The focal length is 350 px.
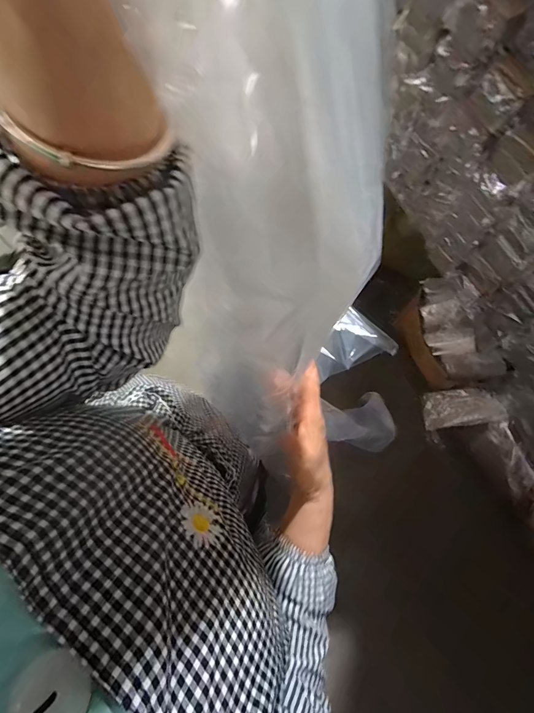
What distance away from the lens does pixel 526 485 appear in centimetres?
109.4

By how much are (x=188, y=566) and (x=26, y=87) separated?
0.24m

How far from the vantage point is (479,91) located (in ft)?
1.77

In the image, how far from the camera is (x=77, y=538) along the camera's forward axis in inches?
6.80

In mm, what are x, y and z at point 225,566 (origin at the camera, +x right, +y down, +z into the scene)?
(-27, 136, 224)

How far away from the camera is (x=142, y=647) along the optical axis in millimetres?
161

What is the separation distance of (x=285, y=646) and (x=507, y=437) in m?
1.18

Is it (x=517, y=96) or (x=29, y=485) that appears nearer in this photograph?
(x=29, y=485)

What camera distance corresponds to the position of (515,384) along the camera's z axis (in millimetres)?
1182

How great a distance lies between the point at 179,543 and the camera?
8.52 inches

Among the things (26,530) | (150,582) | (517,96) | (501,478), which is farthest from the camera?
(501,478)

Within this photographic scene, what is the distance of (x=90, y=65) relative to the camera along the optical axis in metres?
0.11

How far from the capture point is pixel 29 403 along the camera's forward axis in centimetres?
20.7

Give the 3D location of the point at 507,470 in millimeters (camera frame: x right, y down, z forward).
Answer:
(791, 374, 1138)

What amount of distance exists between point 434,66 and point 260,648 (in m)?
0.82

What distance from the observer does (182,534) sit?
0.22 meters

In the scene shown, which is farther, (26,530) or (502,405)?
(502,405)

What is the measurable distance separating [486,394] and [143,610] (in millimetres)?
1296

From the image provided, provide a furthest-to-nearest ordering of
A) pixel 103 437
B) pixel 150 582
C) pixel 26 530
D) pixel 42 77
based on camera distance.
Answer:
1. pixel 103 437
2. pixel 150 582
3. pixel 26 530
4. pixel 42 77

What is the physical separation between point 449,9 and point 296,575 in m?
0.80

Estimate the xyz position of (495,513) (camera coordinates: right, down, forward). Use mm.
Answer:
(791, 543, 1198)

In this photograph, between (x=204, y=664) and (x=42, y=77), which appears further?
(x=204, y=664)

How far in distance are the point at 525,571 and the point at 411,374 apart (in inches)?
28.05
